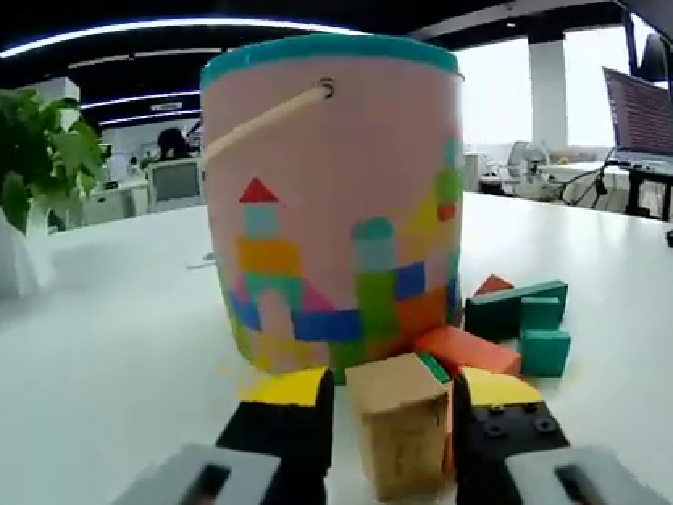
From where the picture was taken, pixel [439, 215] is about 18.7 cm away.
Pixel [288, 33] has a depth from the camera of 424.1 cm.
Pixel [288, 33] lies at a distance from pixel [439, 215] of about 522.8 cm.
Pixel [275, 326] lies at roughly 20.0 cm from the camera.
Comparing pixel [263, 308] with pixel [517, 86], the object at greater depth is pixel [517, 86].
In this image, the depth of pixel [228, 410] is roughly 18.5 cm.
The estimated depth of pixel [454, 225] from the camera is 20.0 cm.
